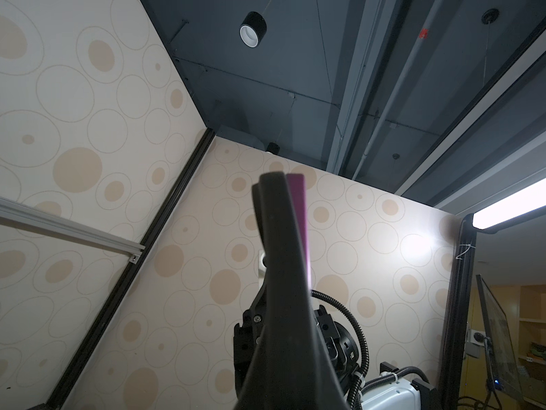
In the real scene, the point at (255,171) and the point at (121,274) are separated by 56.6 centimetres, point to point.
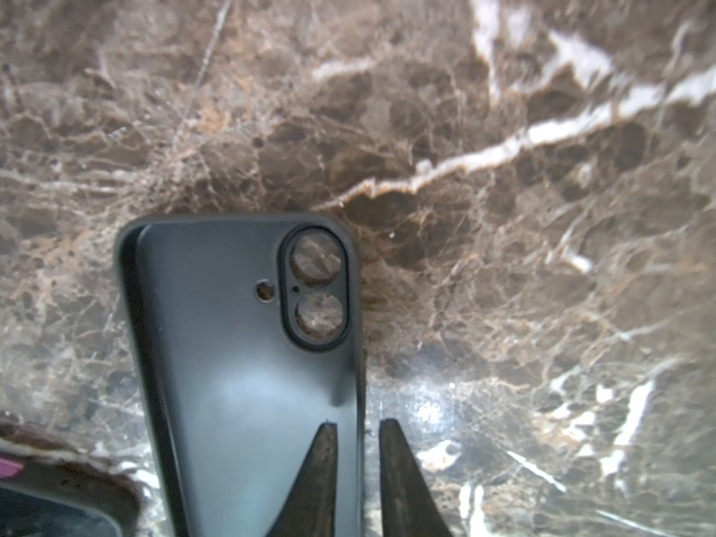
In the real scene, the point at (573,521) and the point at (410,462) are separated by 10.1 centimetres, point to point.
